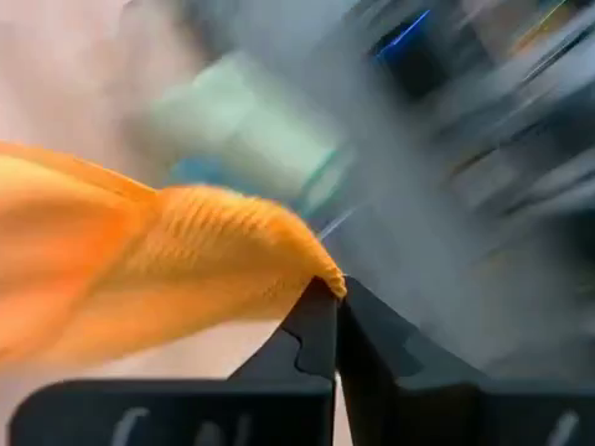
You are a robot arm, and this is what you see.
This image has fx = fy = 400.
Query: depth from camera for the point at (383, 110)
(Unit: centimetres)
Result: 265.5 centimetres.
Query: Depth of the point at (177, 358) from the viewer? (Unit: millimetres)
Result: 354 millimetres.
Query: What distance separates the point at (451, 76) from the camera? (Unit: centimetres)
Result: 281.9 centimetres.
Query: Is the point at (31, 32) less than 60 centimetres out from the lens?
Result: Yep.
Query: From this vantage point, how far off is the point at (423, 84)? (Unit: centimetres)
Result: 286.3 centimetres.
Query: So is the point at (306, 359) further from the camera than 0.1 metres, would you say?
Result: Nope.
